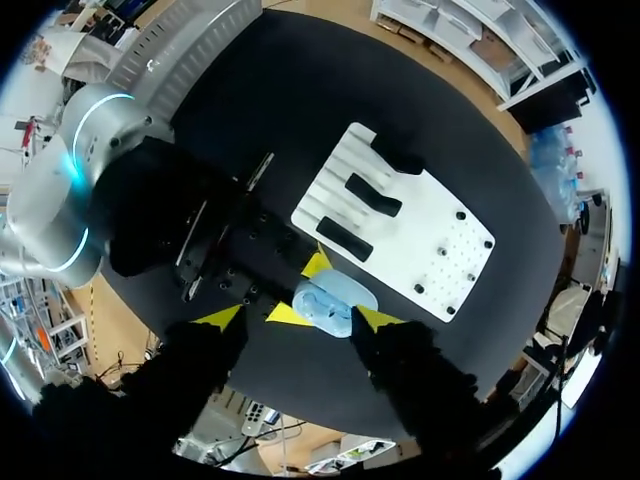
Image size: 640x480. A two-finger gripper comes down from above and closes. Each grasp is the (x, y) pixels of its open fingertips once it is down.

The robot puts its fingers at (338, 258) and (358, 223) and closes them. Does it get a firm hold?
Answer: Yes

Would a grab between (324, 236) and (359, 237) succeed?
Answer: No

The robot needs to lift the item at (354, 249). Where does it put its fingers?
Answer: [[332, 251], [351, 221]]

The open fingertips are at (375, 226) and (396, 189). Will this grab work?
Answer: Yes

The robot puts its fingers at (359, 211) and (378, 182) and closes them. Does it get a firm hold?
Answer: Yes

